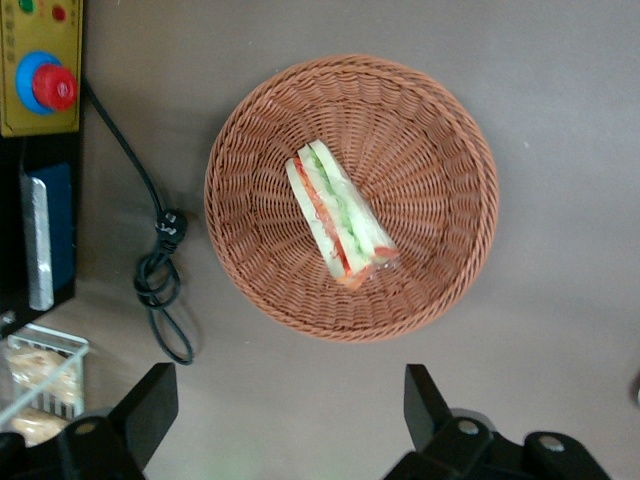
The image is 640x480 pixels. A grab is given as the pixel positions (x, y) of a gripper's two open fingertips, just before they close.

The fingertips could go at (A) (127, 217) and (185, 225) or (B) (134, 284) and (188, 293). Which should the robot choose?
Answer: B

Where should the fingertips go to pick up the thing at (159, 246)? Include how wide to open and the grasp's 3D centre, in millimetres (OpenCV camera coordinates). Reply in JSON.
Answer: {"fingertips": [[132, 280], [188, 291]], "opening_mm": 79, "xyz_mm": [-215, 54, 510]}

